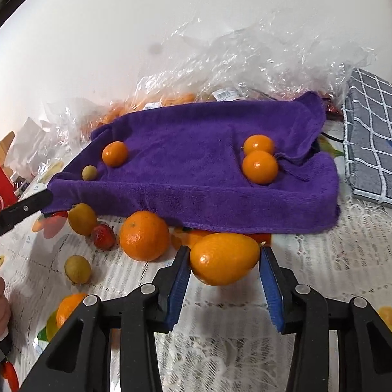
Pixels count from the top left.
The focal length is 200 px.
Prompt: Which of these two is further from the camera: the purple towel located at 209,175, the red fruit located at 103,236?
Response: The more distant is the purple towel.

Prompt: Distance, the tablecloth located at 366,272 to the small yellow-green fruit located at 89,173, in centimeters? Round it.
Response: Estimated: 33 centimeters.

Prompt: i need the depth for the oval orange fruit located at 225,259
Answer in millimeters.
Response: It's 100 millimeters away.

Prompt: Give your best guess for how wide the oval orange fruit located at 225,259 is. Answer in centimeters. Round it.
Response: Probably around 4 centimeters.

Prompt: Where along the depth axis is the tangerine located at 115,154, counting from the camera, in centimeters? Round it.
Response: I'd say 24 centimeters.

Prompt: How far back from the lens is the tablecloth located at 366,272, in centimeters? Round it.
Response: Approximately 12 centimeters.

